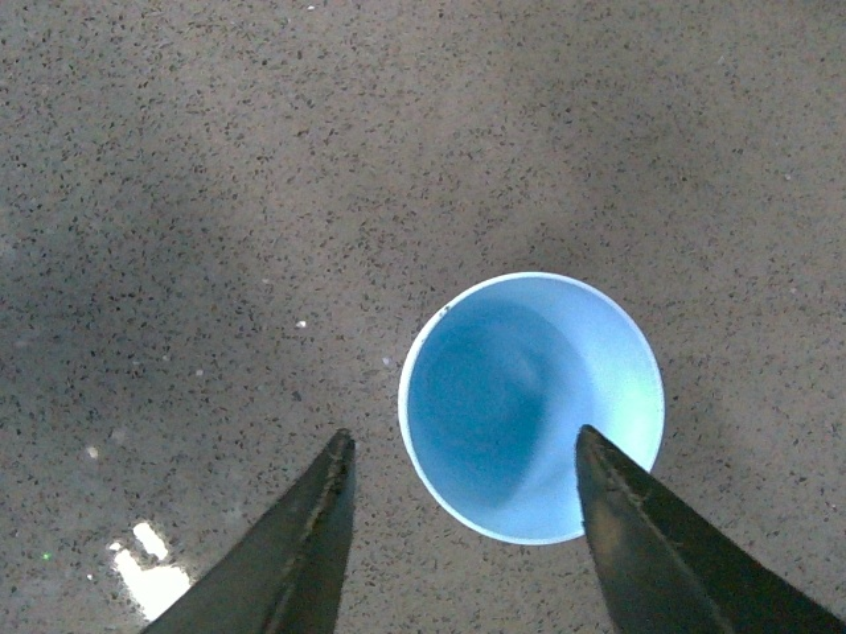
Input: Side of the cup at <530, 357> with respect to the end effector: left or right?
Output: Right
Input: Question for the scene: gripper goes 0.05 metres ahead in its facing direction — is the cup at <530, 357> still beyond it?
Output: Yes
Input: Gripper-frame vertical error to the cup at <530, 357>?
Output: Down: 0.059 metres
